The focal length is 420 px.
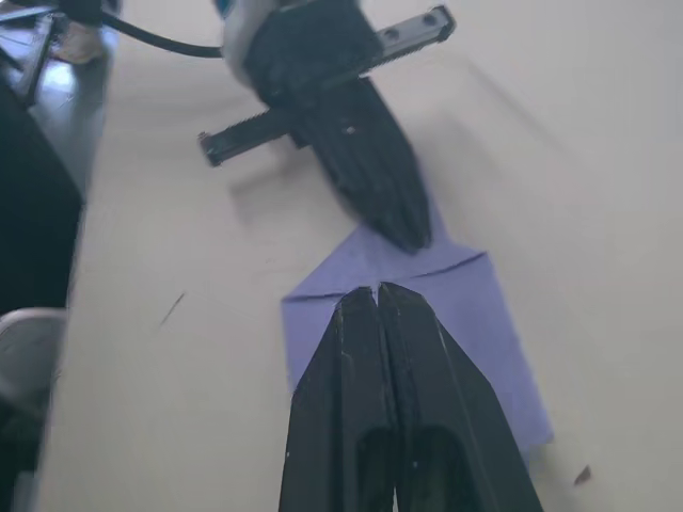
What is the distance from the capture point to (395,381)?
6.5 cm

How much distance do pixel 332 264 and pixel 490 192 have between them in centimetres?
8.0

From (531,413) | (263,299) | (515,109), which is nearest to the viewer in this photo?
(531,413)

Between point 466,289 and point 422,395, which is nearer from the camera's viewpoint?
point 422,395

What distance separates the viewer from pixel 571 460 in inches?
4.84

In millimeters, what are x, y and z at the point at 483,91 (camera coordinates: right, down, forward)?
(80, -91, 233)

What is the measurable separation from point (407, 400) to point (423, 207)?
0.390ft

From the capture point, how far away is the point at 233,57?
17.6 cm

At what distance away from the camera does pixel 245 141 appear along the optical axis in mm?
184

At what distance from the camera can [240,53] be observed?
17.3 cm

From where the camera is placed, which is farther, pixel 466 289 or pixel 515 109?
pixel 515 109

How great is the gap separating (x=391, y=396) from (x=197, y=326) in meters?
0.119

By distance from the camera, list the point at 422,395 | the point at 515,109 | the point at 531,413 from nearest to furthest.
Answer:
the point at 422,395, the point at 531,413, the point at 515,109

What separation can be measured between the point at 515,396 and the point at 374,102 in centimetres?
12.8

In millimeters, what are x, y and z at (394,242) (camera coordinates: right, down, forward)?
(21, -4, 171)

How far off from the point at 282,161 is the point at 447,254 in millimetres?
97

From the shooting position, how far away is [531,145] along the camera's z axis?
0.674 ft

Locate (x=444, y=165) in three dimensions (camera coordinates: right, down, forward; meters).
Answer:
(0.049, -0.042, 0.200)

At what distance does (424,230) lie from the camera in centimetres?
16.8

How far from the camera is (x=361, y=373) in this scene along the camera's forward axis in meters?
0.066

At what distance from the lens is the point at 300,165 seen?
0.685 feet

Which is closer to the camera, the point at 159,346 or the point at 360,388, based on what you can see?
the point at 360,388

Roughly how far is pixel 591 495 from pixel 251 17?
0.655ft
